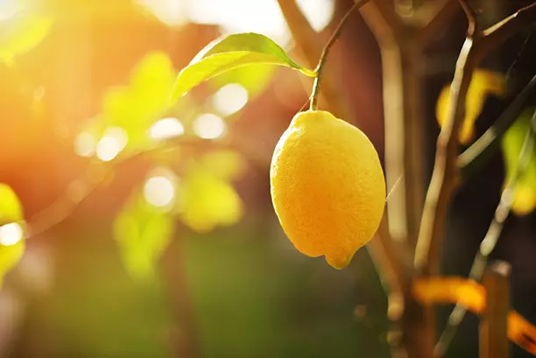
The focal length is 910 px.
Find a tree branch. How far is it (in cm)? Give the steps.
Pixel: (444, 168)
Endpoints: (423, 273), (470, 38)
Size in pixels = √((470 - 423)² + (273 - 38)²) = 240 px
Actual size ≈ 17.4 cm
Distance from the camera = focal length × actual size / size in pixels = 910 × 17.4 / 240 = 66.0 cm
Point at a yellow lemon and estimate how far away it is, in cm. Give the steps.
Pixel: (327, 186)
Endpoints: (313, 110), (342, 267)
Size in pixels = √((342 - 313)² + (267 - 110)²) = 160 px
Actual size ≈ 8.5 cm
Distance from the camera = focal length × actual size / size in pixels = 910 × 8.5 / 160 = 48.3 cm
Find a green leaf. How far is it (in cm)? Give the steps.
Pixel: (231, 60)
Endpoints: (179, 74), (280, 47)
Size in pixels = √((280 - 179)² + (74 - 47)²) = 105 px
Actual size ≈ 5.8 cm
Distance from the camera = focal length × actual size / size in pixels = 910 × 5.8 / 105 = 50.3 cm
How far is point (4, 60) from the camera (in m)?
0.78
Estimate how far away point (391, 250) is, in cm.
74.7
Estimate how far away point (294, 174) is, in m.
0.49
